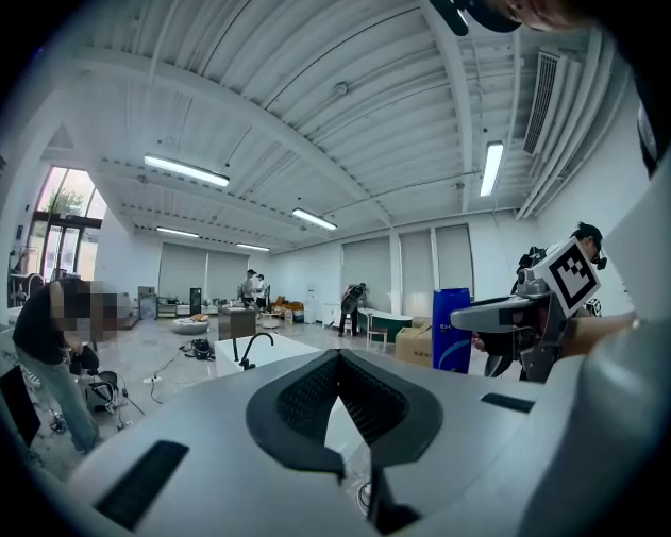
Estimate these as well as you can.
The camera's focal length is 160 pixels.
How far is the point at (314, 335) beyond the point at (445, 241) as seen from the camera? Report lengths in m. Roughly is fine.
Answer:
0.6 m
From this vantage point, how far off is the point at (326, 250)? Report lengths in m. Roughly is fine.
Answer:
5.3 m
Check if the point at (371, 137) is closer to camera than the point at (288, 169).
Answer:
yep
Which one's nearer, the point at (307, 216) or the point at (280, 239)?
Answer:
the point at (307, 216)
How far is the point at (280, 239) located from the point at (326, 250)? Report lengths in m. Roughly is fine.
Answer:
1.9 m
